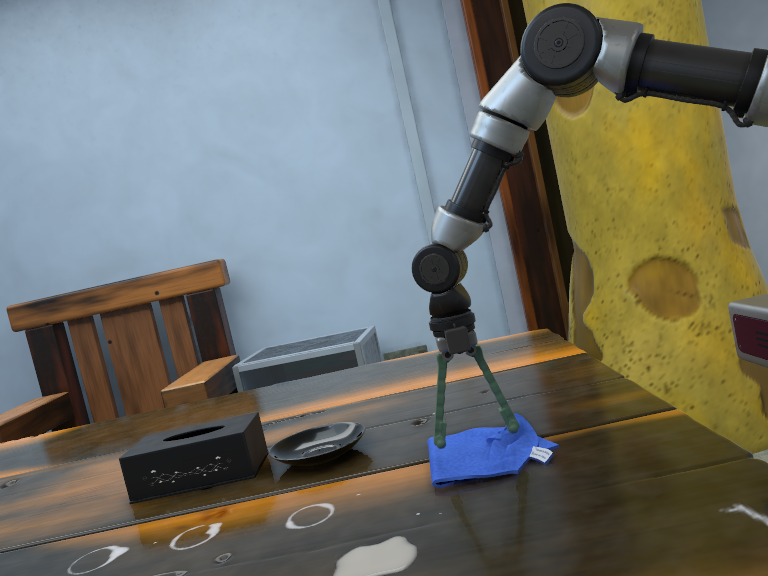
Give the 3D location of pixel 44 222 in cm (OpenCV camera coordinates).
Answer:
(-184.5, -35.6, 347.8)

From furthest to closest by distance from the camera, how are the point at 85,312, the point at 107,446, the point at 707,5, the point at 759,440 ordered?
the point at 707,5
the point at 85,312
the point at 759,440
the point at 107,446

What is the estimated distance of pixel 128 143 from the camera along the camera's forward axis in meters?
3.437

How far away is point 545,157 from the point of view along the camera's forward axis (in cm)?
332.0

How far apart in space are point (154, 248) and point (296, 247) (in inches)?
30.48

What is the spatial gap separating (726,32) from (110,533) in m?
4.385

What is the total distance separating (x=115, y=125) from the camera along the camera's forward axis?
3430 mm

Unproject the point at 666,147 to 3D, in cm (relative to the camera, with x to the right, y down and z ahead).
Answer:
(108.8, -54.1, 246.5)

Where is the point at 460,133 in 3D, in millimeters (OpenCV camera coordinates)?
(407, -823, 3409)

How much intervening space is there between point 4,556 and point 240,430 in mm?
404

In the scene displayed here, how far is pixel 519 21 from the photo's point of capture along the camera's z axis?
3.265m

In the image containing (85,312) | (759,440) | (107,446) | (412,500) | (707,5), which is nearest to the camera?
(412,500)

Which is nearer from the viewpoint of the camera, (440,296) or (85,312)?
(440,296)

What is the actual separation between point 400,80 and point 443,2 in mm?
452

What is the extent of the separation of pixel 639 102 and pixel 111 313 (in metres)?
2.664

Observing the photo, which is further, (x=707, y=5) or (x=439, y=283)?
(x=707, y=5)

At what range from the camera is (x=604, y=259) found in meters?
2.641

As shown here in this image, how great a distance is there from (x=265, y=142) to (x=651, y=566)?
10.274 ft

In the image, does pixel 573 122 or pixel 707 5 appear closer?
pixel 573 122

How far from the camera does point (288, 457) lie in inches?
45.51

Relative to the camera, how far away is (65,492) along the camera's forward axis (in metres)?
1.284

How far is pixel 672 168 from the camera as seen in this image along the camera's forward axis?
2471 millimetres

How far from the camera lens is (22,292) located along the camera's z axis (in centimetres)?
351.2
